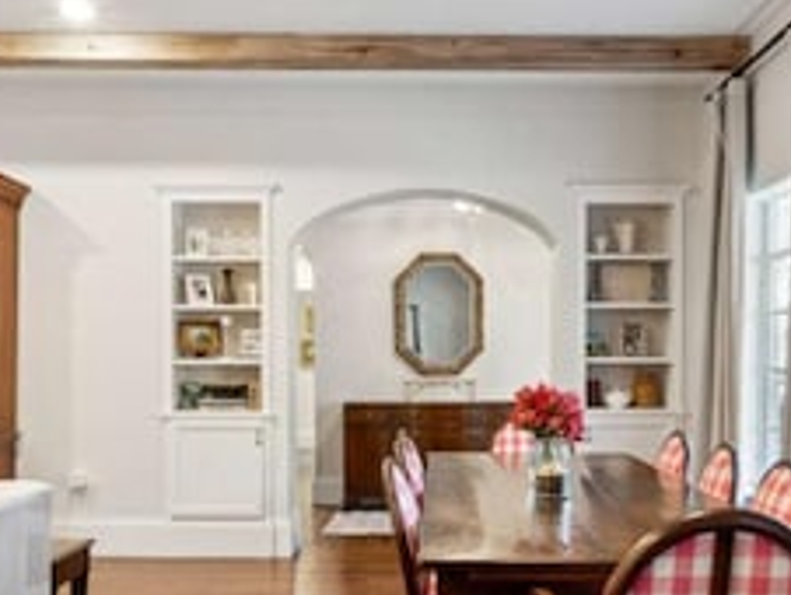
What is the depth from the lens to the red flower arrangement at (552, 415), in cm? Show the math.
Opposite edges: (510, 411), (584, 411)
Physical span across the line of sight ~ 25.6 cm
Span in the image = 584 - 510 = 74 px
Focal length ~ 1060 px
Depth = focal length * physical span / span in the image = 1060 * 25.6 / 74 = 366.7 cm
